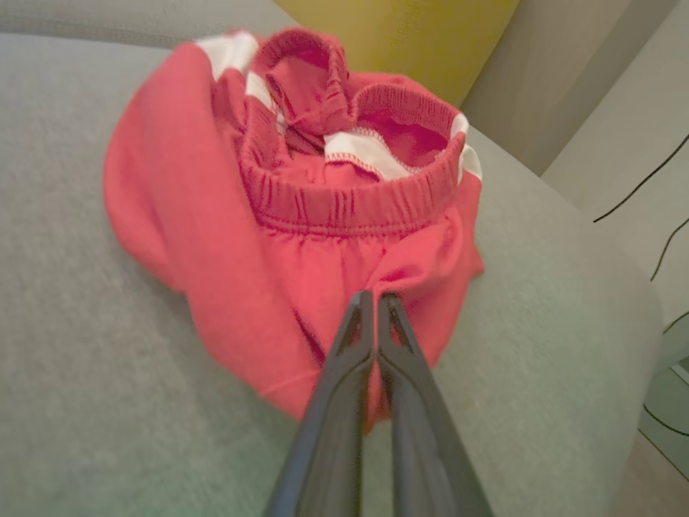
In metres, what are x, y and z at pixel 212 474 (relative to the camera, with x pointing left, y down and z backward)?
(0.040, 0.065, -0.104)

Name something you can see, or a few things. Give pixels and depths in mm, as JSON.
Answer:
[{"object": "shorts", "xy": [286, 215], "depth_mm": 131}]

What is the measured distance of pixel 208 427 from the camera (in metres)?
0.11

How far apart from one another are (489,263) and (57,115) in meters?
0.27

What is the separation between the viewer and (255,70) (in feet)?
0.56

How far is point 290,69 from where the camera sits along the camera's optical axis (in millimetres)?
186

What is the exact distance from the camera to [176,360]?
0.398ft

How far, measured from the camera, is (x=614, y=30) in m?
0.66

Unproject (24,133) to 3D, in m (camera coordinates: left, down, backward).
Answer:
(0.144, -0.057, -0.166)

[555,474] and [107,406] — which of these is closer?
[107,406]

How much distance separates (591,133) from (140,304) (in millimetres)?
1053

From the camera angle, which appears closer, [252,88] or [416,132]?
[252,88]

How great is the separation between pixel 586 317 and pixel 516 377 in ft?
0.43

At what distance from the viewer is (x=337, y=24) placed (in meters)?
0.64

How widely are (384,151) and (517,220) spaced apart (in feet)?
0.73

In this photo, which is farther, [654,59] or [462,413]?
[654,59]

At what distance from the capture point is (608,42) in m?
0.67

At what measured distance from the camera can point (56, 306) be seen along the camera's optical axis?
0.12 metres
